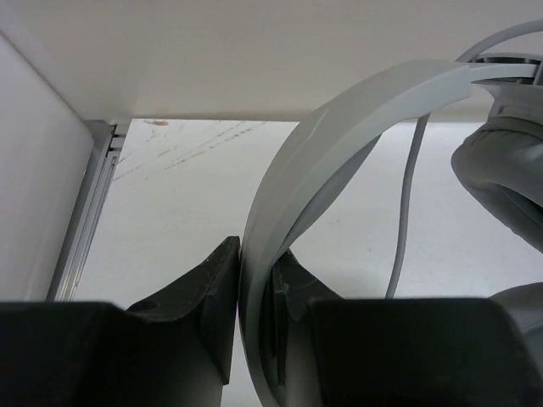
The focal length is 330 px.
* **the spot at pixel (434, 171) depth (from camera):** 49.2cm
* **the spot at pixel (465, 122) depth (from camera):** 52.2cm
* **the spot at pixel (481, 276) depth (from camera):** 42.7cm
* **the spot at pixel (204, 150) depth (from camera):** 54.8cm
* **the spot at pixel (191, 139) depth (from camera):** 55.9cm
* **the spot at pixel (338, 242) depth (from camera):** 46.5cm
